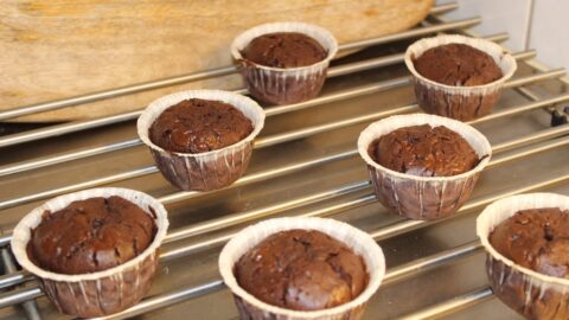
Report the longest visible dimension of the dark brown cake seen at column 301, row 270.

~59 mm

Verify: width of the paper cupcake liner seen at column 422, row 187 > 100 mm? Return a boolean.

false

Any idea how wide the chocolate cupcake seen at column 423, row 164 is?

~63 mm

